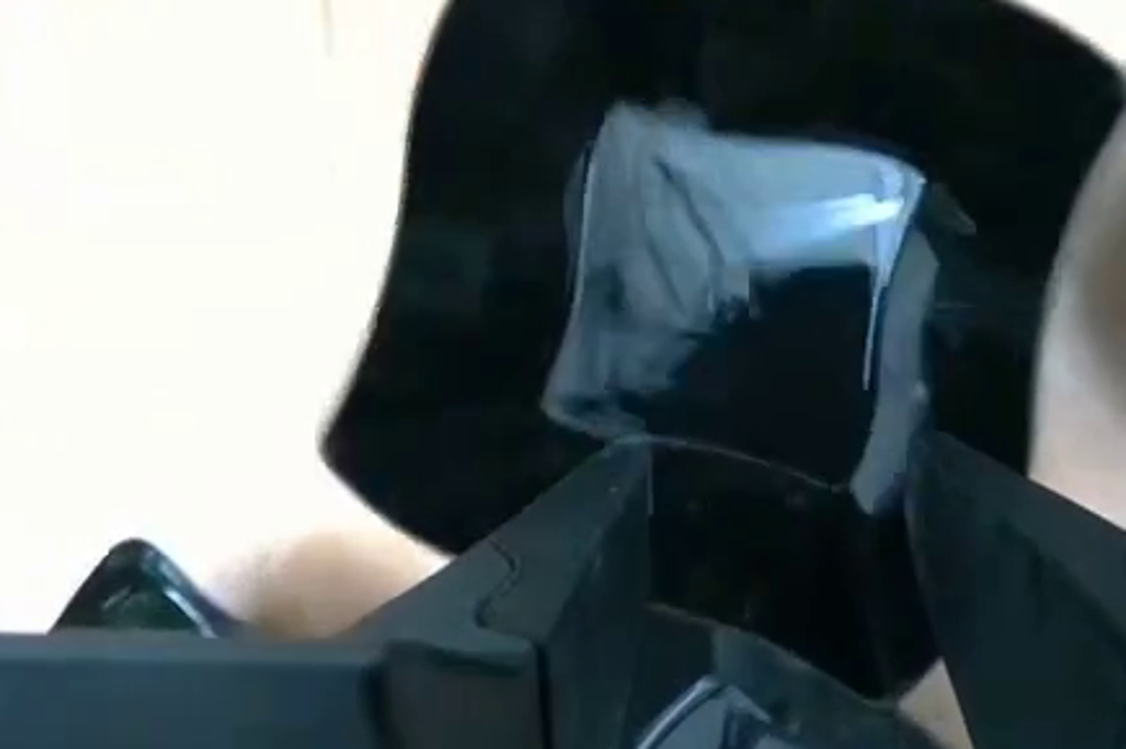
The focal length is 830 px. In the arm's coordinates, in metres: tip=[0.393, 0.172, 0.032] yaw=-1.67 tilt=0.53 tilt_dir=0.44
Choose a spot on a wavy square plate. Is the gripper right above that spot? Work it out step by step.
Wavy square plate: pixel (726, 295)
Going straight down, the gripper lands at: (804, 450)
Gap right in the picture ~ -0.013 m
Gap up in the picture ~ 0.026 m
Picture right, in the arm's axes = (cos(yaw), sin(yaw)) = (cos(-1.67), sin(-1.67)) = (-0.099, -0.995)
Picture up, in the arm's axes = (-sin(yaw), cos(yaw)) = (0.995, -0.099)
Move = gap right * picture right + gap up * picture up = -0.013 * (-0.099, -0.995) + 0.026 * (0.995, -0.099) = (0.027, 0.010) m
Target = tip + move = (0.393, 0.172) + (0.027, 0.010) = (0.420, 0.182) m
Length of the move = sqrt(0.027**2 + 0.010**2) = 0.029 m
Lined up (within 0.02 m)? 0.029 >= 0.02, so no
